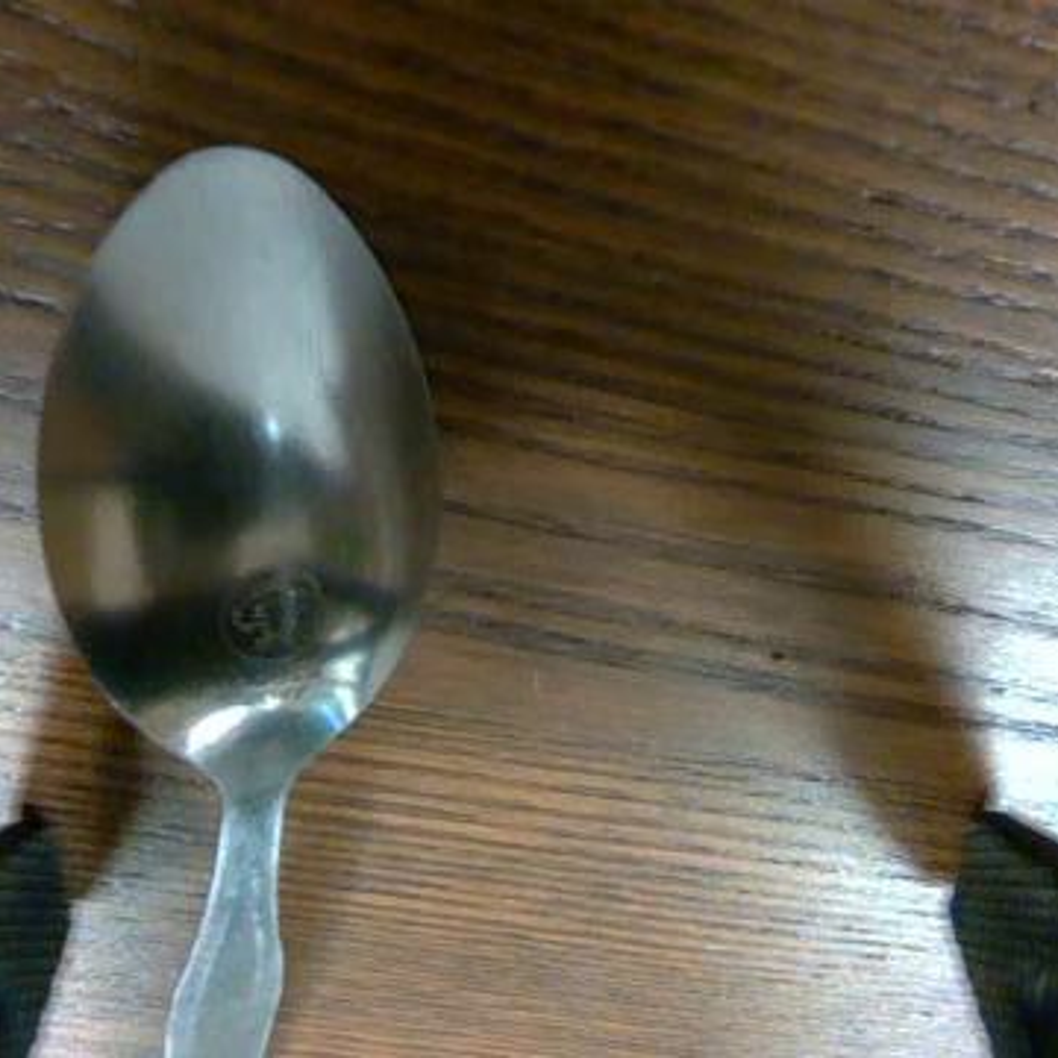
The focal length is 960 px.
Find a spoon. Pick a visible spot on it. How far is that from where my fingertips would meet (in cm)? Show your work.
Where the fingertips would meet: at (508, 868), depth: about 9.5 cm
Spoon: at (236, 436), depth: about 6.6 cm
Forward = object depth - fingertip depth = 6.6 - 9.5 = -2.9 cm
Right of the fingertips: about -1.9 cm
Down from the fingertips: about -4.0 cm
Total distance = sqrt(forward^2 + right^2 + down^2) = sqrt((-2.9)^2 + (-1.9)^2 + (-4.0)^2) = 5.3 cm
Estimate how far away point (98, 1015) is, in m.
0.110
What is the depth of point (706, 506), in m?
0.079
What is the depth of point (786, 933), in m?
0.104
